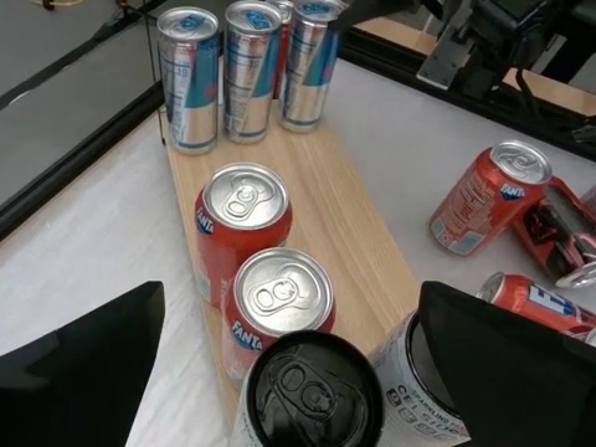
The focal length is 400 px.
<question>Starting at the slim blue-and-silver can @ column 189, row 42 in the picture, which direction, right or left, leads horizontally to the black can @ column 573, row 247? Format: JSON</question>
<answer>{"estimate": "right"}</answer>
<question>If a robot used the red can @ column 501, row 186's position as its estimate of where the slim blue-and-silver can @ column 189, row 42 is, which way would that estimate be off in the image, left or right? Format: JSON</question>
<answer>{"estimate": "right"}</answer>
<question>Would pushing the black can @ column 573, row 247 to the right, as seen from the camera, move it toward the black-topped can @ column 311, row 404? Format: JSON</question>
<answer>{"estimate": "no"}</answer>
